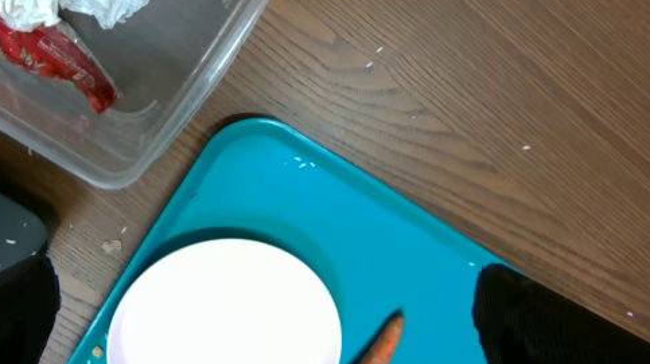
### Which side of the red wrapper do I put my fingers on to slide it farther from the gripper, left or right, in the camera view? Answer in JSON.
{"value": "right"}

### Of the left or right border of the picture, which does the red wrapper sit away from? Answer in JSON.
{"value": "right"}

